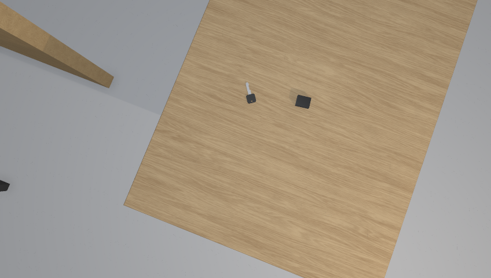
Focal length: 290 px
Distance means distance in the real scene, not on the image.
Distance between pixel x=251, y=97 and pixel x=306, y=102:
15cm
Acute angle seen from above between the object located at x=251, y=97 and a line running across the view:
76°
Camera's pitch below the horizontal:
85°
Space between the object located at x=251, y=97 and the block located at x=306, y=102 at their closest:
11cm
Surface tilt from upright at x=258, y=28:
90°
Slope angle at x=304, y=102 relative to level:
0°
